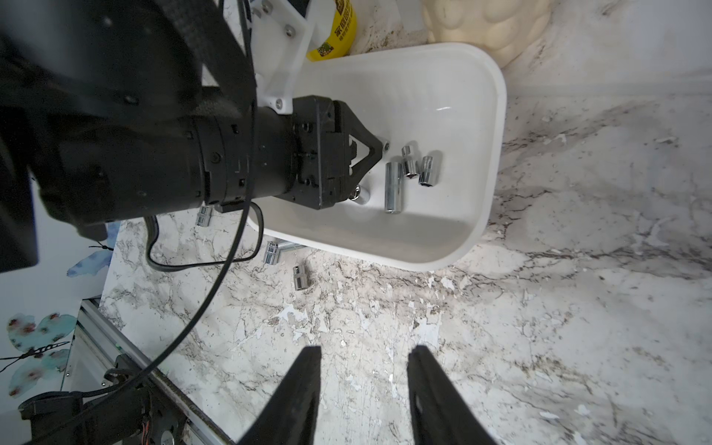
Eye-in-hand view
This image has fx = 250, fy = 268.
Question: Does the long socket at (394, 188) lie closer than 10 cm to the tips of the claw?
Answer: no

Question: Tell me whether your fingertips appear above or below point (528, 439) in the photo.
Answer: above

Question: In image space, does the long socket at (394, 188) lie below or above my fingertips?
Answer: above

